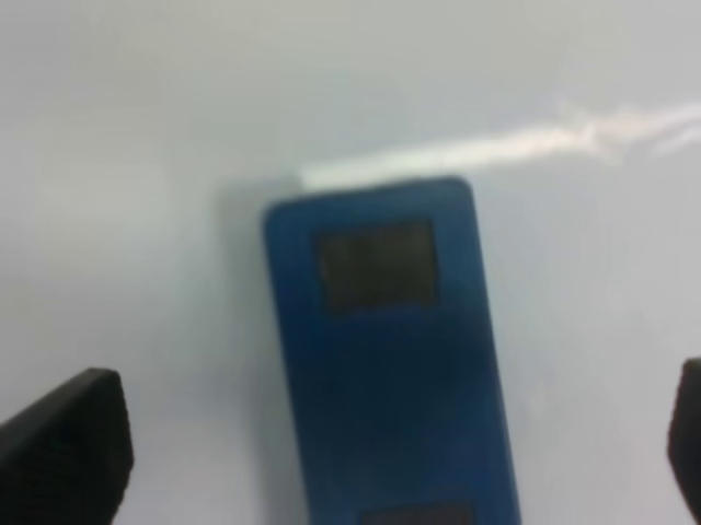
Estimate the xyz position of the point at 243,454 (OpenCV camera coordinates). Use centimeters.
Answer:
(-3.8, 6.3, 22.5)

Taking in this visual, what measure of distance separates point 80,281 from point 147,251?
24 mm

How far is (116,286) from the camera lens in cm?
22.8

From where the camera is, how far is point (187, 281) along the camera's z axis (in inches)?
8.99

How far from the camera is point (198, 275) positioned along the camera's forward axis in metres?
0.229

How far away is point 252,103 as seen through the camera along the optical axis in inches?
9.18

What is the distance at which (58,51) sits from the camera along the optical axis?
0.233 m

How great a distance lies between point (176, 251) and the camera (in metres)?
0.229

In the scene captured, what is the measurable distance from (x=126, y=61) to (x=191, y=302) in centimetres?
8.7

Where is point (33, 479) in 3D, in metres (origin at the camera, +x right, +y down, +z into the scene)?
(-0.046, 0.030, 0.095)

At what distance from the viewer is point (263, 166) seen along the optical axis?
9.12 inches

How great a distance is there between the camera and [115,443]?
0.379ft

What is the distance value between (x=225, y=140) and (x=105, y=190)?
0.044 metres

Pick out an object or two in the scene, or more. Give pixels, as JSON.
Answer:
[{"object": "eraser", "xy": [388, 349]}]

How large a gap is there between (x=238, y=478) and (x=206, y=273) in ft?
0.229
